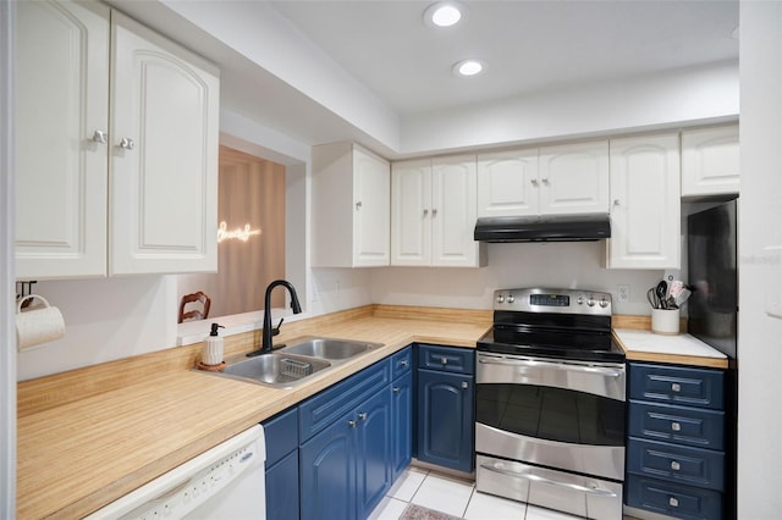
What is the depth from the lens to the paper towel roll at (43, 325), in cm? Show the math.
Edges: (36, 294), (36, 346)
True size across the view ≈ 11.9 cm
Apparent size = 346 - 294 = 52 px
Focal length ≈ 370 px
Depth = focal length · true size / apparent size = 370 · 11.9 / 52 = 84.7 cm
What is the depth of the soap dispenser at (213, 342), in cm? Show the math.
Edges: (212, 322), (211, 367)
True size across the view ≈ 19.4 cm
Apparent size = √((212 - 211)² + (367 - 322)²) = 45 px
Depth = focal length · true size / apparent size = 370 · 19.4 / 45 = 159.5 cm
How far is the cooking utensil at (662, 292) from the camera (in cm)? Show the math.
Edges: (661, 280), (661, 308)
True size across the view ≈ 17.4 cm
Apparent size = 308 - 280 = 28 px
Depth = focal length · true size / apparent size = 370 · 17.4 / 28 = 229.9 cm
